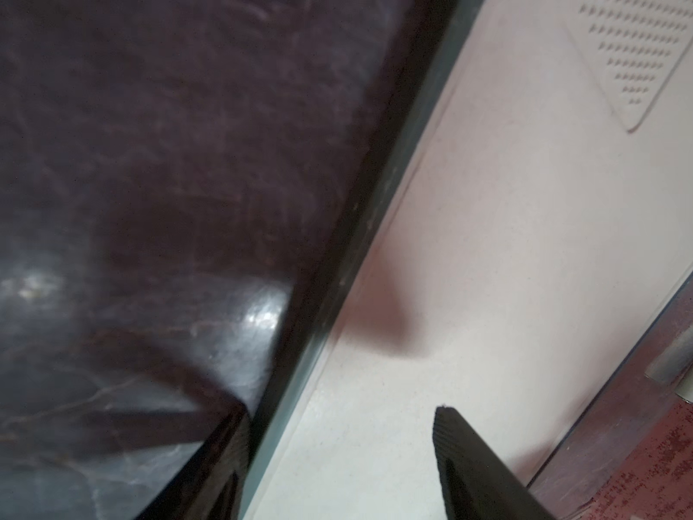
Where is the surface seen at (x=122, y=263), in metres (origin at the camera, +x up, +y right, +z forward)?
(-0.001, -0.048, 0.061)

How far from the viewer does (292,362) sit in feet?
0.290

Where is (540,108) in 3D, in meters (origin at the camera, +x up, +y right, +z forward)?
(0.040, 0.054, 0.081)

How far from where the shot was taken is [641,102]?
0.099 meters

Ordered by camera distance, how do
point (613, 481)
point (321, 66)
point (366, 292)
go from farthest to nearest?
point (613, 481), point (366, 292), point (321, 66)

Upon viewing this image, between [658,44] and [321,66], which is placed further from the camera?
[658,44]

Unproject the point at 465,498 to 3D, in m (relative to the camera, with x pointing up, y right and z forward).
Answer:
(-0.060, 0.032, 0.079)

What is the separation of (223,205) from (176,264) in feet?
0.055

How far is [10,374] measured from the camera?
0.061 meters

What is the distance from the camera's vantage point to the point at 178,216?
0.204 feet

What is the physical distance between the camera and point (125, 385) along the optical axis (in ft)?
0.238

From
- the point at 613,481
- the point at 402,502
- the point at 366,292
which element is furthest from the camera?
the point at 613,481

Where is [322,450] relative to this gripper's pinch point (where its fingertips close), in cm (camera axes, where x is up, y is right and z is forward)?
(-2.1, -0.8, 1.9)

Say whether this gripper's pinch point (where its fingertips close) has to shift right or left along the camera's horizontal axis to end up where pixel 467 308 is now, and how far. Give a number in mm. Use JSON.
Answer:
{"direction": "right", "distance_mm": 46}

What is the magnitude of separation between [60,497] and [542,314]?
0.178 meters

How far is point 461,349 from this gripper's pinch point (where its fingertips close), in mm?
56

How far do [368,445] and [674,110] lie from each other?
16.9cm

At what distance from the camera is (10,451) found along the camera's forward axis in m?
0.067

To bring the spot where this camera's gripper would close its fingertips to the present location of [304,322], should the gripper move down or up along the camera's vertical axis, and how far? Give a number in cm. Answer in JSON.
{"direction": "up", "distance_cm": 3.3}

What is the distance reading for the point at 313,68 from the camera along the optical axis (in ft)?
0.202

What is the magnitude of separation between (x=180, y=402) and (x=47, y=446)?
0.029m

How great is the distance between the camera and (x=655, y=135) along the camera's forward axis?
0.110 metres

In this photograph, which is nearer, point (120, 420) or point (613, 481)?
point (120, 420)

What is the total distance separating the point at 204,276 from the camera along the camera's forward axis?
0.070 meters

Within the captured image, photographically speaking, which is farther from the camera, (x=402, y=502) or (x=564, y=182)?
(x=402, y=502)

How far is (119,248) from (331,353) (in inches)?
2.42

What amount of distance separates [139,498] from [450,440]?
0.096 metres
